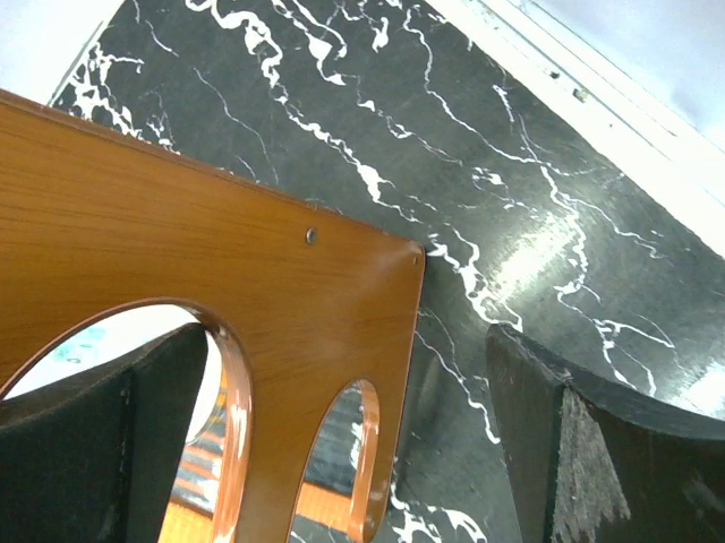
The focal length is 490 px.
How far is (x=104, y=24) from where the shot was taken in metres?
0.455

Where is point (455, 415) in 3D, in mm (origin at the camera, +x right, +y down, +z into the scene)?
(60, 92, 312)

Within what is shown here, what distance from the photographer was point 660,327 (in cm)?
27.1

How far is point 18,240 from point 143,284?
29mm

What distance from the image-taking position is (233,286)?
0.148 m

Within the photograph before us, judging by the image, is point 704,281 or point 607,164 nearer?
point 704,281

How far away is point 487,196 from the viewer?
1.026ft

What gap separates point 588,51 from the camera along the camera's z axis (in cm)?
29.3

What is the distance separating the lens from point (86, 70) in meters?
0.461

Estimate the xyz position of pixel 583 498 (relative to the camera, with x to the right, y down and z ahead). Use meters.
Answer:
(0.038, 0.039, 0.083)

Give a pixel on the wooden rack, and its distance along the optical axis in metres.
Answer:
(93, 204), 0.109 metres

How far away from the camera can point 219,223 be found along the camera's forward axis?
142mm

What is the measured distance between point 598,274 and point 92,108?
0.450 meters

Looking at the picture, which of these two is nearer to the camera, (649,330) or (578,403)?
(578,403)

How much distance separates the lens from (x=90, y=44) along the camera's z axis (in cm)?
46.2

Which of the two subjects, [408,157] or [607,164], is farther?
[408,157]

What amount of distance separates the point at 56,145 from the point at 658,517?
0.409 ft

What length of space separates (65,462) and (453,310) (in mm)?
260
